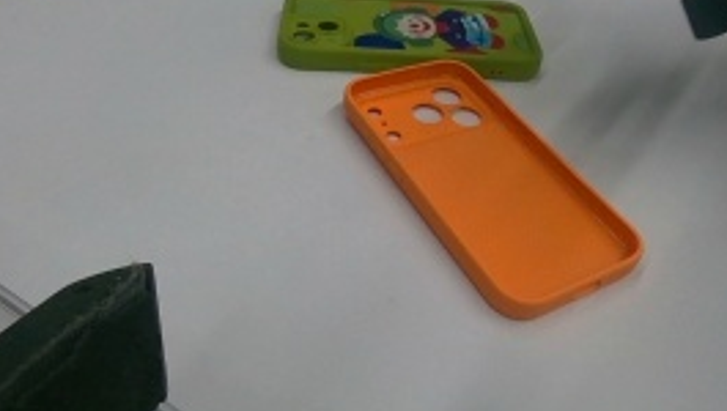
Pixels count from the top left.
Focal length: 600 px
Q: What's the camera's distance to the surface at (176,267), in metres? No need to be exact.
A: 0.24 metres.
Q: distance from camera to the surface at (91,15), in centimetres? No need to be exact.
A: 37 centimetres.
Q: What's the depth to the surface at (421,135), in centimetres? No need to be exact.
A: 30 centimetres.
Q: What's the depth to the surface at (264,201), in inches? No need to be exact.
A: 10 inches.
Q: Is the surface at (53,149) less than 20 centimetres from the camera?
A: No.
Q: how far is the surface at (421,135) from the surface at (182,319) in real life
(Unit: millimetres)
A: 147 millimetres.
